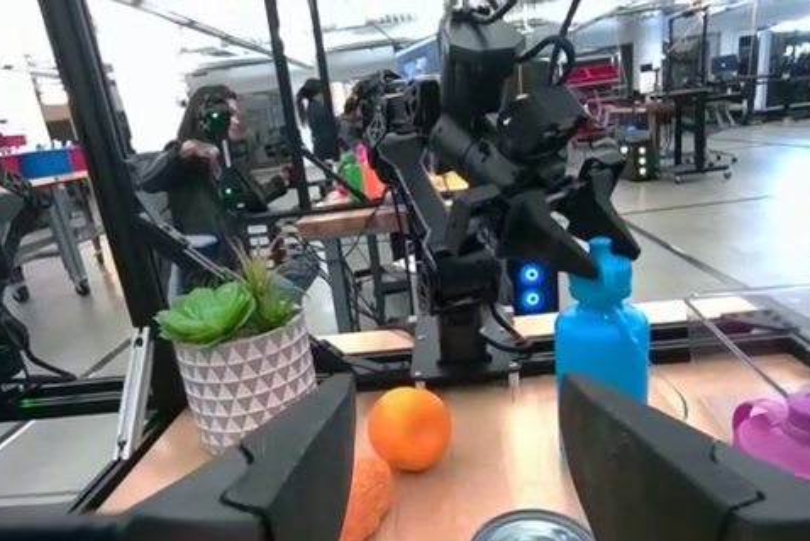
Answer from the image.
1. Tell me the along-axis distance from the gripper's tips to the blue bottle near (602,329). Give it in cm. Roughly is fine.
28 cm
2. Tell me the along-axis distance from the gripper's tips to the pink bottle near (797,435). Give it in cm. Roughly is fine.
6 cm
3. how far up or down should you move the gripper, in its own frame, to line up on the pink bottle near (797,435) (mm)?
down: 52 mm
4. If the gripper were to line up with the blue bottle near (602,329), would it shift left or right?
right
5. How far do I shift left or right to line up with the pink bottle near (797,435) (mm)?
right: 120 mm
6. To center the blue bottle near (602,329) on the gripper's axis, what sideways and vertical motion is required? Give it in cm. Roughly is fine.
right: 13 cm, then down: 11 cm
